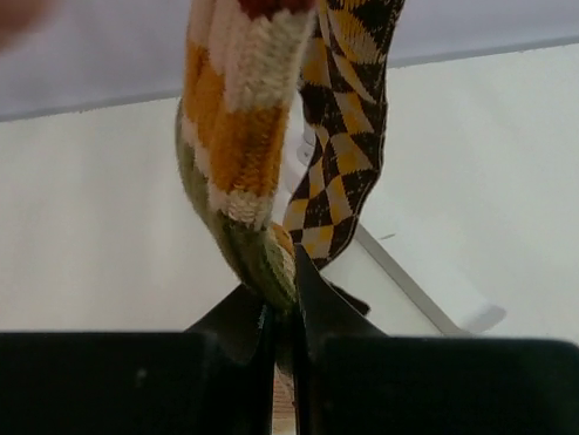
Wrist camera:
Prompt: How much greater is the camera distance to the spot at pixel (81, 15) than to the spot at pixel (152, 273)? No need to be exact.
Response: around 8 cm

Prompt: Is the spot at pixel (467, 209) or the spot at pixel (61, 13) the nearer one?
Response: the spot at pixel (467, 209)

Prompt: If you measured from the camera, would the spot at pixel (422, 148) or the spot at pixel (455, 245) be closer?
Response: the spot at pixel (455, 245)

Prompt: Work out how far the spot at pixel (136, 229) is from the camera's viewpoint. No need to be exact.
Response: around 36 cm

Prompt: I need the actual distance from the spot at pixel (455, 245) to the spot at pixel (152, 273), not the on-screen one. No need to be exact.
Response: around 22 cm

